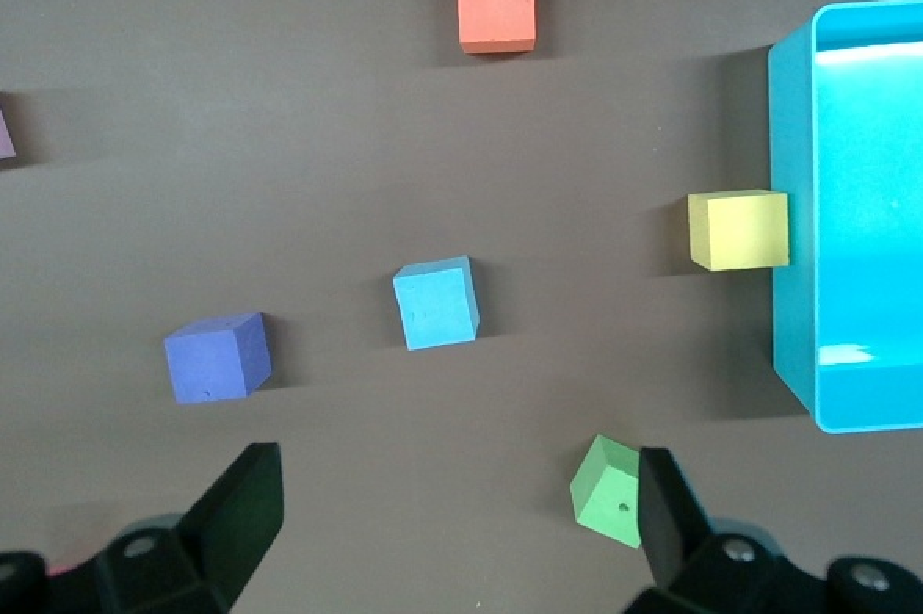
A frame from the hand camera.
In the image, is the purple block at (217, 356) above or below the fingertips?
above
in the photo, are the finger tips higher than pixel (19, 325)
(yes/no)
no
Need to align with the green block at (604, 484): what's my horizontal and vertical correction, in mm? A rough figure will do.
right by 99 and down by 191
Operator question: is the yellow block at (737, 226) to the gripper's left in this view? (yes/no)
no
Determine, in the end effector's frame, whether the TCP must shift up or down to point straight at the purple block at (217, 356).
down
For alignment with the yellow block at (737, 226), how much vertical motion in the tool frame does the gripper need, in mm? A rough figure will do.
up by 34
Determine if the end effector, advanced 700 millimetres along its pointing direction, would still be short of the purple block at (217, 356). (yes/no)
no
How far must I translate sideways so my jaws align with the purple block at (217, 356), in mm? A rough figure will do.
left by 229
